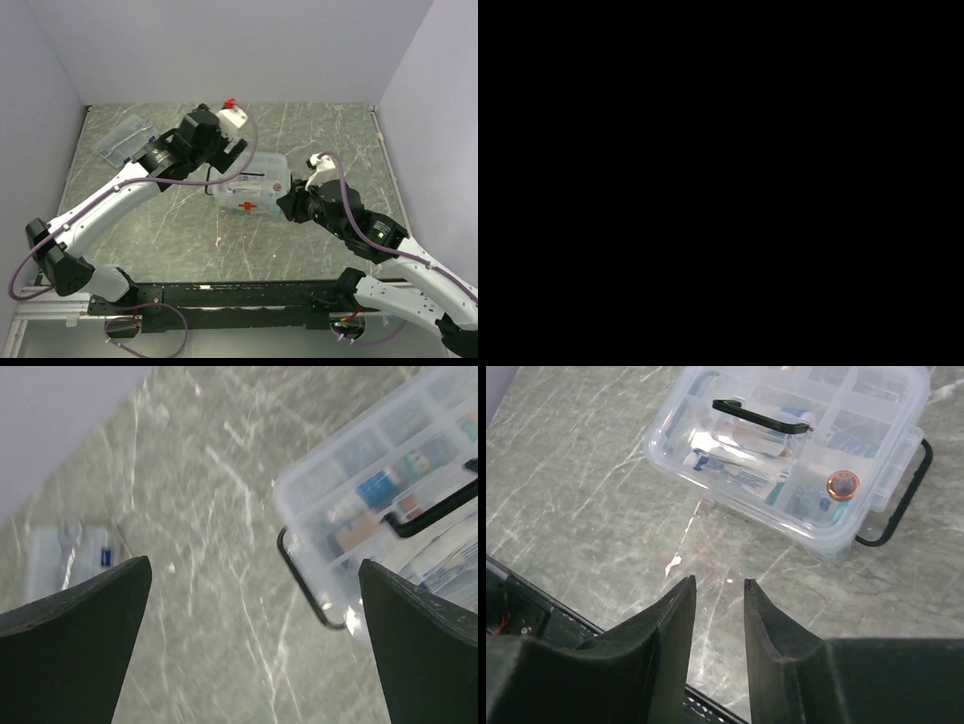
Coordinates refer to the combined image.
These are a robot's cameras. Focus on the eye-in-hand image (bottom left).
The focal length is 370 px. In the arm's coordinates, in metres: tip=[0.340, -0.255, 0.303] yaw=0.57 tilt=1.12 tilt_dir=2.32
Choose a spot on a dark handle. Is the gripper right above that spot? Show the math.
Dark handle: at (446, 505)
Spot straight below the gripper: (327, 582)
Gap right in the image ≈ 0.088 m
Gap up in the image ≈ 0.048 m
Image right, in the arm's axes = (cos(yaw), sin(yaw)) = (cos(0.57), sin(0.57)) = (0.842, 0.540)
Image up, in the arm's axes = (-sin(yaw), cos(yaw)) = (-0.540, 0.842)
Move = gap right * image right + gap up * image up = 0.088 * (0.842, 0.540) + 0.048 * (-0.540, 0.842) = (0.048, 0.088) m
Target = tip + move = (0.340, -0.255) + (0.048, 0.088) = (0.388, -0.167) m
Distance to move = sqrt(0.048^2 + 0.088^2) = 0.100 m
Lined up (within 0.02 m)? 0.100 >= 0.02, so no
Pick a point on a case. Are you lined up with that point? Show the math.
Case: at (72, 558)
Spot straight below the gripper: (327, 582)
Gap right in the image ≈ -0.363 m
Gap up in the image ≈ 0.034 m
Image right, in the arm's axes = (cos(yaw), sin(yaw)) = (cos(0.57), sin(0.57)) = (0.842, 0.540)
Image up, in the arm's axes = (-sin(yaw), cos(yaw)) = (-0.540, 0.842)
Move = gap right * image right + gap up * image up = -0.363 * (0.842, 0.540) + 0.034 * (-0.540, 0.842) = (-0.324, -0.167) m
Target = tip + move = (0.340, -0.255) + (-0.324, -0.167) = (0.016, -0.422) m
Distance to move = sqrt((-0.324)^2 + (-0.167)^2) = 0.365 m
Lined up (within 0.02 m)? 0.365 >= 0.02, so no
